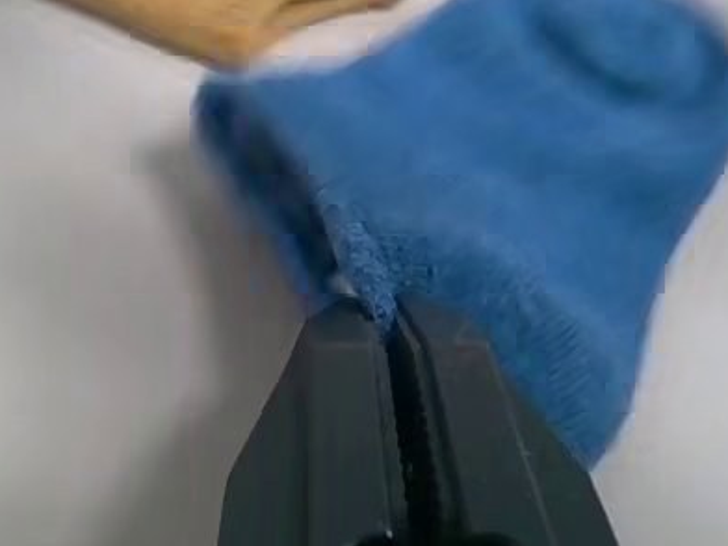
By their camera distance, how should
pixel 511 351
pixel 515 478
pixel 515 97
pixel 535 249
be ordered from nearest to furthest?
1. pixel 515 478
2. pixel 511 351
3. pixel 535 249
4. pixel 515 97

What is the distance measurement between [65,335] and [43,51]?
0.072m

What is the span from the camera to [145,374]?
4.19 inches

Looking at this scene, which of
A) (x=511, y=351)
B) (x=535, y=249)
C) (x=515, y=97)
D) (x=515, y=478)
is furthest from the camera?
(x=515, y=97)

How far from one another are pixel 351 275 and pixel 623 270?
7.3 centimetres

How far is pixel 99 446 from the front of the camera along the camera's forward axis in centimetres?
9.7

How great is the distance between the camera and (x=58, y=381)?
101 millimetres

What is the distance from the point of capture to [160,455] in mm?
99

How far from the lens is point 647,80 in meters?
0.198

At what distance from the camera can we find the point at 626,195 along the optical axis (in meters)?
0.166

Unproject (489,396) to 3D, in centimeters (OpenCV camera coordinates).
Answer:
(1.2, 1.2, 7.3)

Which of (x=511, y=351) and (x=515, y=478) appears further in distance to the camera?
(x=511, y=351)

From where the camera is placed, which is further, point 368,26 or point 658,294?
point 368,26

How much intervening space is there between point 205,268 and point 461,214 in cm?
4.5

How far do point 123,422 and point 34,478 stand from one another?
0.045 feet

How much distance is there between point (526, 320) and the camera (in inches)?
4.44

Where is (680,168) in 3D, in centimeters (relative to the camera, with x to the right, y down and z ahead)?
(7.5, -2.5, 17.8)

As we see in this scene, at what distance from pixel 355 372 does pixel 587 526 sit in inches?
0.99

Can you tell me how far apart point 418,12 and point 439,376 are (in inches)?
6.29

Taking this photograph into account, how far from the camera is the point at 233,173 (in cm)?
13.3

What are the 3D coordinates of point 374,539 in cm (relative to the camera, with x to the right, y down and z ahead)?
(0.1, 2.1, 5.9)

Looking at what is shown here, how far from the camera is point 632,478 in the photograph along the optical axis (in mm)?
121
